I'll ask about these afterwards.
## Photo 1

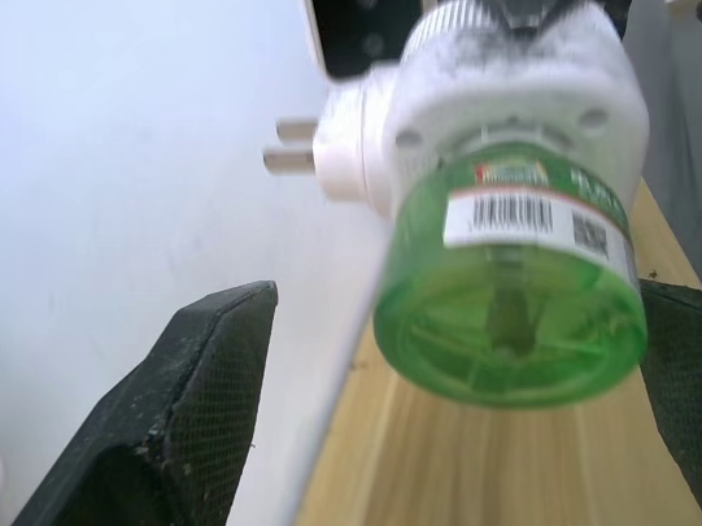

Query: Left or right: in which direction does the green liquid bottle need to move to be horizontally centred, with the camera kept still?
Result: Left
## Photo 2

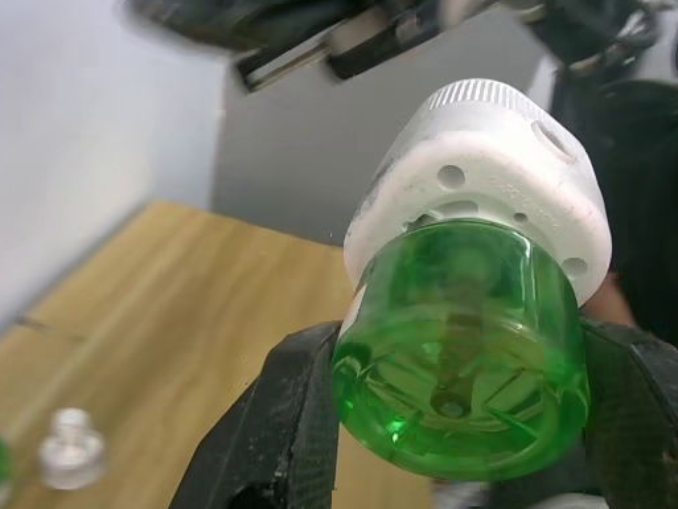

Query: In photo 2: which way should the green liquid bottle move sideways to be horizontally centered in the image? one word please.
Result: Left
